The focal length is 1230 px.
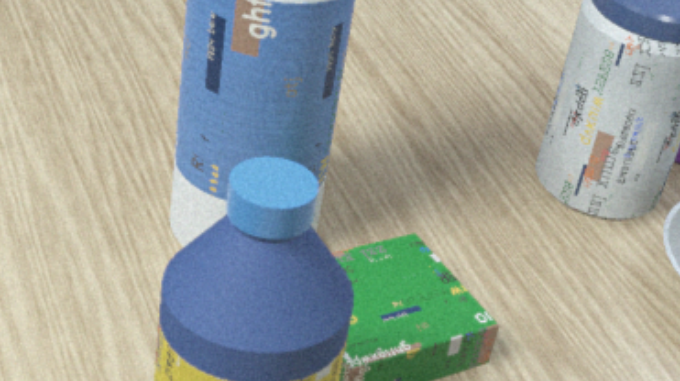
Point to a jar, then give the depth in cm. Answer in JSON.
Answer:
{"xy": [627, 88], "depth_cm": 65.5}

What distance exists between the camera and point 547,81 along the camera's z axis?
839 mm

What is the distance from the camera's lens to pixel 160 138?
71.2cm

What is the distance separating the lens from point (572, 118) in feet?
2.25

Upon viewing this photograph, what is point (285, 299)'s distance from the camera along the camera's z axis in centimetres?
42.4

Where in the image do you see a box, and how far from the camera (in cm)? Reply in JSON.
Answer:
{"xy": [407, 321], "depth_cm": 57.1}

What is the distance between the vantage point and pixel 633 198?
2.286 feet

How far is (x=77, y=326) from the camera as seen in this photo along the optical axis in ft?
1.90

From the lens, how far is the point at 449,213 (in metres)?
0.69

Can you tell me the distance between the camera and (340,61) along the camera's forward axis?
58.4cm
